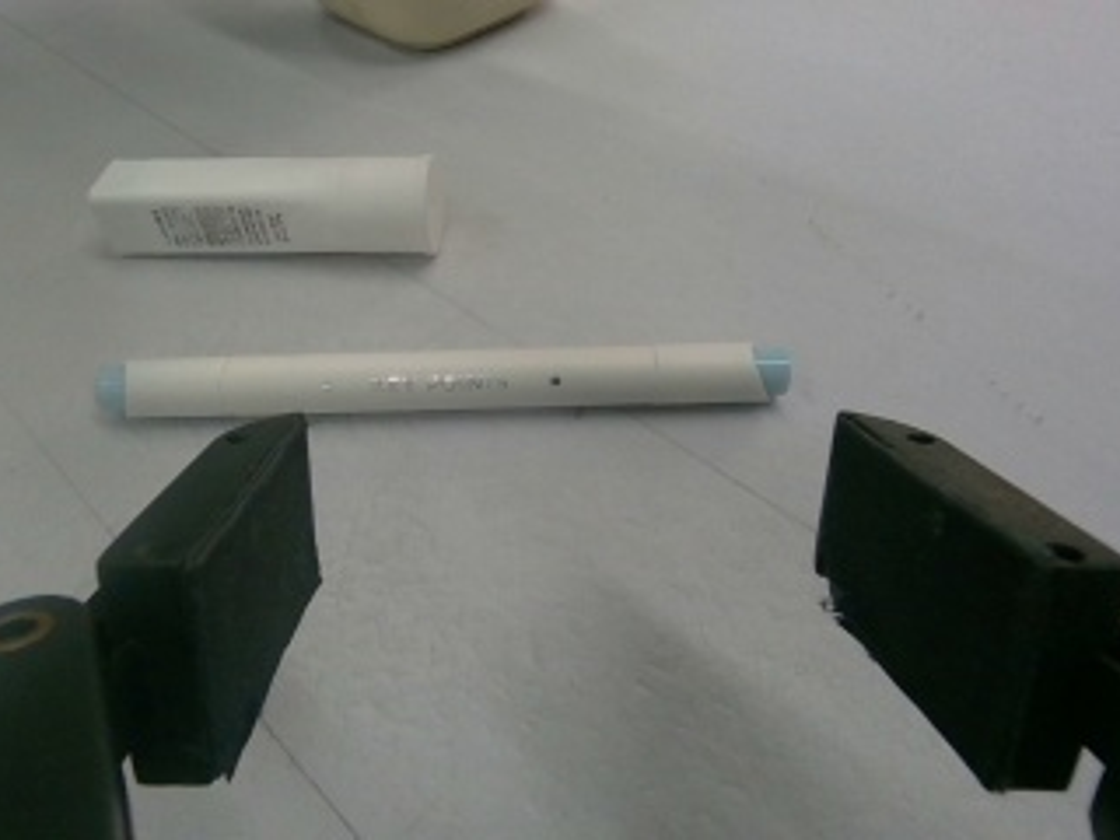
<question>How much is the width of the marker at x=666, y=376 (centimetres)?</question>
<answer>About 1.2 cm.</answer>
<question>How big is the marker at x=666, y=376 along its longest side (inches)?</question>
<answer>About 5.7 in.</answer>
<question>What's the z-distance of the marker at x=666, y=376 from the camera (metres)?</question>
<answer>About 0.159 m.</answer>
